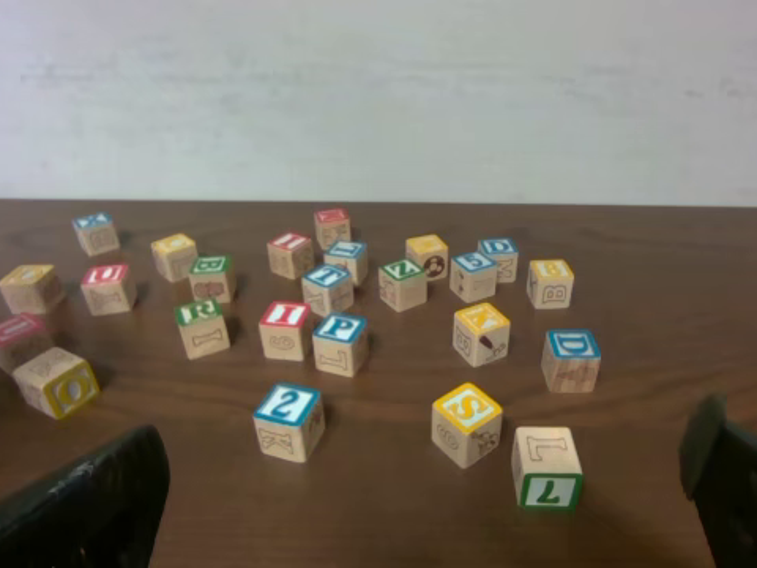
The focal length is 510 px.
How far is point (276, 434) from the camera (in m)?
0.28
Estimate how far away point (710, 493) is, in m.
0.09
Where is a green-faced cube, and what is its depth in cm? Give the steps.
Position in the image: (544, 456)
Edge pixels: (547, 428), (547, 508)
Span in the image = 508 - 428 = 80 px
Actual span ≈ 4.0 cm
Distance from the camera = focal length · actual span / span in the image = 510 · 4.0 / 80 = 25.5 cm
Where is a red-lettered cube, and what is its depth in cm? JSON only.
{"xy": [19, 340], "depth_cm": 34.1}
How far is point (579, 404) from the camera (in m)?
0.33
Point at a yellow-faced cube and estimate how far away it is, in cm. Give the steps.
Position in the image: (464, 411)
Edge pixels: (440, 397), (491, 448)
Span in the image = √((491 - 440)² + (448 - 397)²) = 72 px
Actual span ≈ 4.0 cm
Distance from the camera = focal length · actual span / span in the image = 510 · 4.0 / 72 = 28.3 cm
